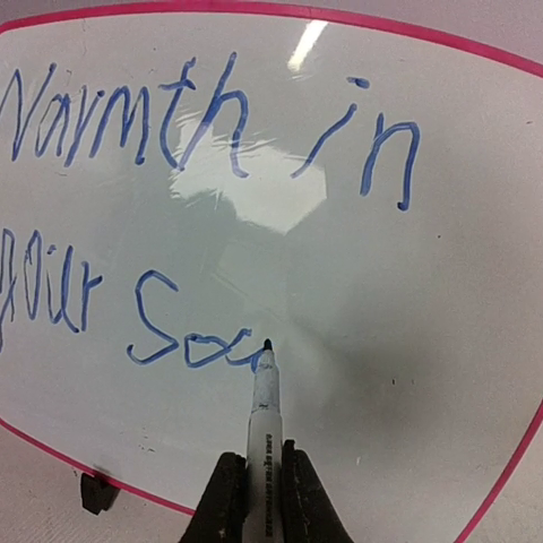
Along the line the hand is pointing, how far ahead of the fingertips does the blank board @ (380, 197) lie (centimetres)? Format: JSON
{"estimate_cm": 8}
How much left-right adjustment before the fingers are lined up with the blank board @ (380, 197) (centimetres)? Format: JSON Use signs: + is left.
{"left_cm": -4}
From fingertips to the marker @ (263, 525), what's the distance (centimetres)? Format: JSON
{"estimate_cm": 3}
